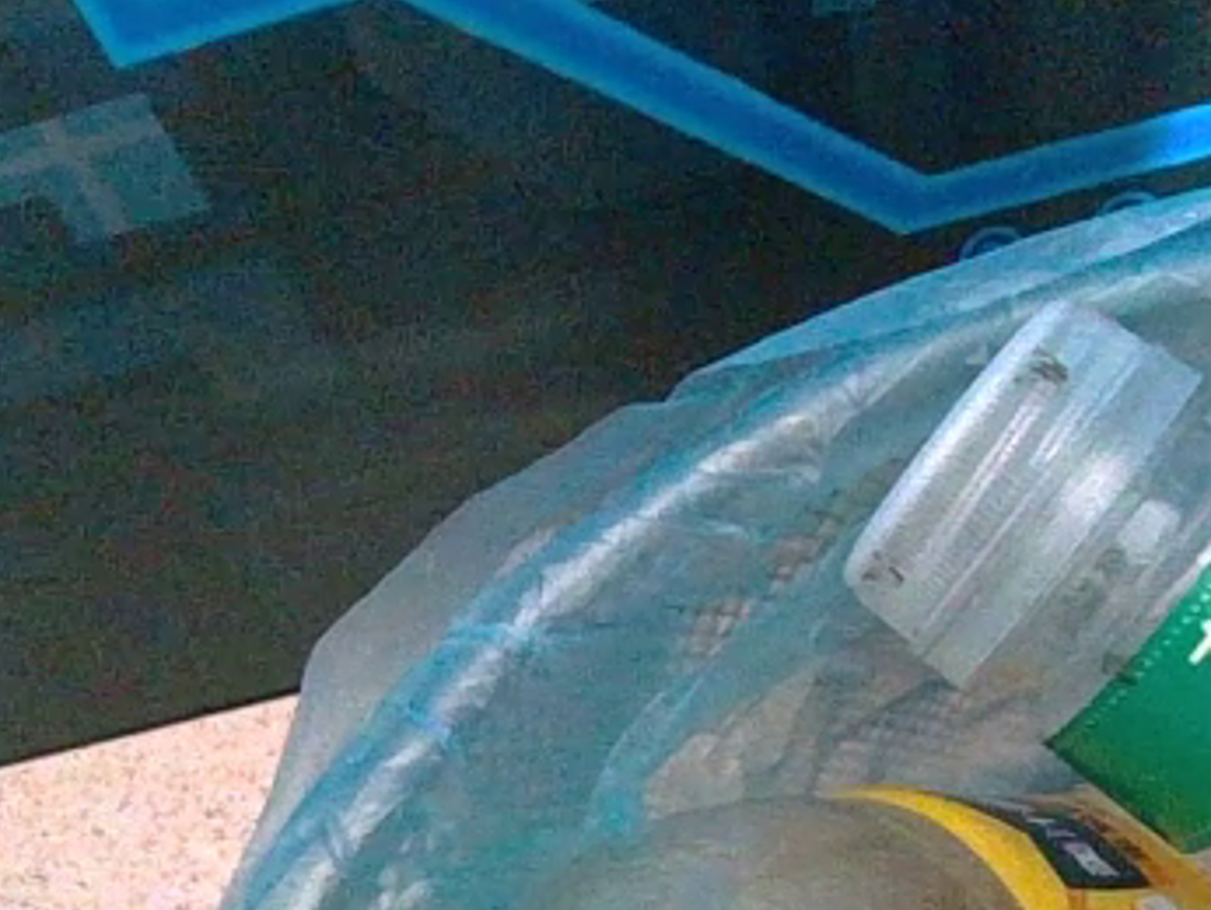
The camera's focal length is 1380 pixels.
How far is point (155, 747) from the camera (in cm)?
50.3
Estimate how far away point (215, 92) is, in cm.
30.3
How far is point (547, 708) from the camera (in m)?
0.153
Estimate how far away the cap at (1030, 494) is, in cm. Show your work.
Actual size ≈ 1.8 cm
Opposite edges: (940, 428), (1086, 536)
Apparent size = sqrt((1086 - 940)^2 + (536 - 428)^2) = 182 px
Distance from the camera = focal length * actual size / apparent size = 1380 * 1.8 / 182 = 13.6 cm
